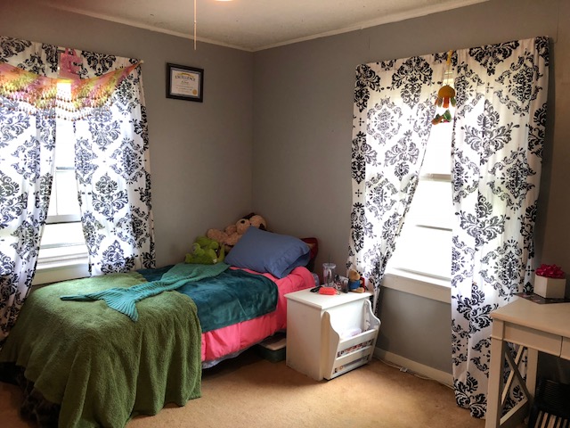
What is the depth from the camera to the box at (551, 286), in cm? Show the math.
Opposite edges: (533, 285), (565, 289)
Actual size across the line of sight ~ 17.3 cm
Apparent size = sqrt((565 - 533)**2 + (289 - 285)**2) = 32 px
Focal length ~ 460 px
Distance from the camera = focal length * actual size / apparent size = 460 * 17.3 / 32 = 248.7 cm
